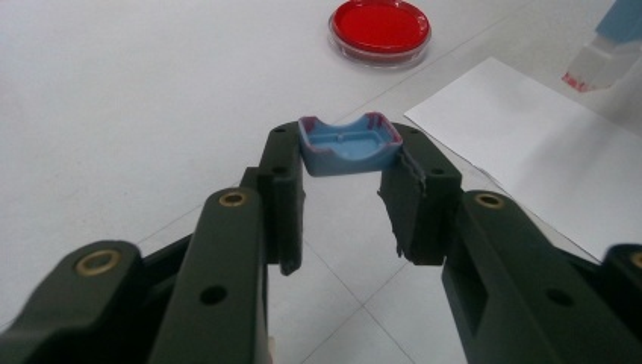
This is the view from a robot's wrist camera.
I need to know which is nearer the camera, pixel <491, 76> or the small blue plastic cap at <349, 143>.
the small blue plastic cap at <349, 143>

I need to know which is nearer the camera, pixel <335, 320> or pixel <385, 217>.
pixel <335, 320>

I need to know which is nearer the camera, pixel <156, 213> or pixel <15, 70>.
pixel <156, 213>

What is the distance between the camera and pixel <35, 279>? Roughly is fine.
15 centimetres

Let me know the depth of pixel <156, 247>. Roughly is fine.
16 centimetres

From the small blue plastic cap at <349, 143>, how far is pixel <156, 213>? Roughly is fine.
13 centimetres

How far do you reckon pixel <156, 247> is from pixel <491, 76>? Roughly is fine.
25 centimetres

